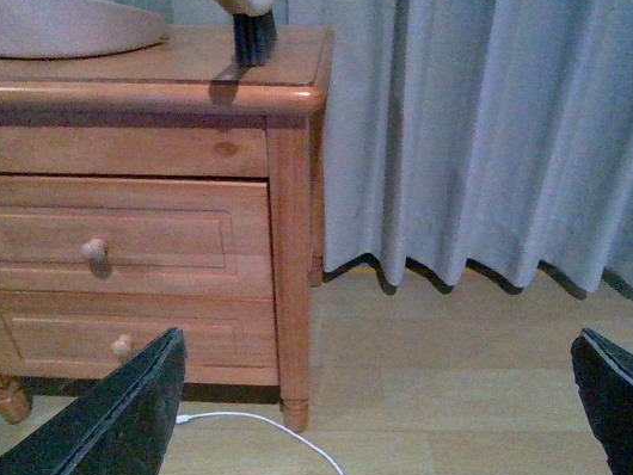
**Question:** Could you check which is nearer to the camera, pixel 367,226 or the wood floor at 468,401?
**Answer:** the wood floor at 468,401

**Question:** Are the camera and pixel 329,296 separated by more than 67 inches?
**Answer:** no

**Question:** I'd like the distance from the camera to pixel 92,160. Answer in inches.
**Answer:** around 18.5 inches

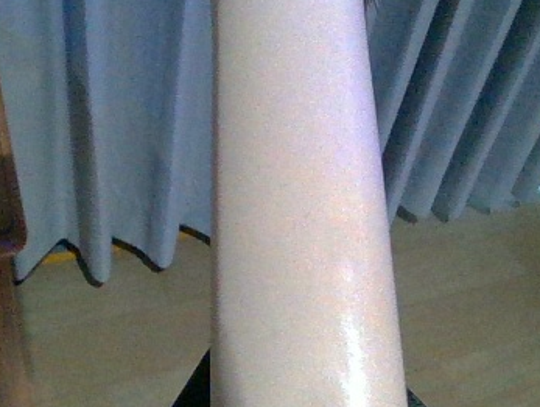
**Question:** Could you check which is nearer to the camera, the smooth beige handle at 298,158 or pixel 35,267?
**Answer:** the smooth beige handle at 298,158

**Question:** Are the camera and pixel 100,77 separated by more than 24 inches?
**Answer:** yes

**Question:** I'd like the distance from the camera to pixel 445,100. Answer in inches.
**Answer:** around 46.5 inches

